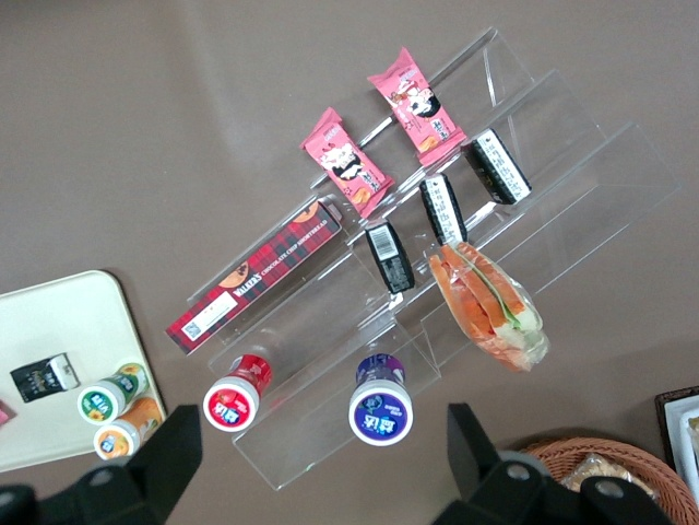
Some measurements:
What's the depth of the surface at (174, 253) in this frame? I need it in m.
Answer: About 0.587 m from the camera.
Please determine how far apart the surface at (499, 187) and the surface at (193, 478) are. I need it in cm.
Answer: Straight line: 61.0 cm.
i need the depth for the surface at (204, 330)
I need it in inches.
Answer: Approximately 19.1 in.
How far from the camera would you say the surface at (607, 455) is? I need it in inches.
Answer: Around 22.3 in.
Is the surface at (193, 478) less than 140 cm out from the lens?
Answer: yes
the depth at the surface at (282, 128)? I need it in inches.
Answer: It's roughly 21.6 in from the lens.
